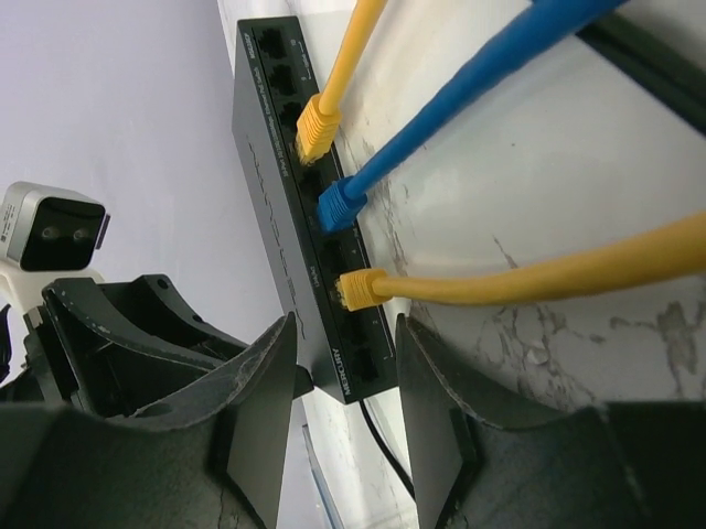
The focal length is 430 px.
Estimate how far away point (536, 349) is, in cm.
8.8
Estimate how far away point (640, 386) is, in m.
0.066
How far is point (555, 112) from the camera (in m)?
0.068
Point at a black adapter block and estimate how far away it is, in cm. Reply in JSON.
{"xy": [346, 347], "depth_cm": 16.3}
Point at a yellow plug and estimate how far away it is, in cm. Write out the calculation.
Location: (354, 285)
Endpoints: (359, 271), (367, 306)
Size in the image = √((367 − 359)² + (306 − 271)²) = 36 px
Real size ≈ 1.2 cm
Distance from the camera = focal length × real size ÷ size in the image = 430 × 1.2 ÷ 36 = 14.3 cm
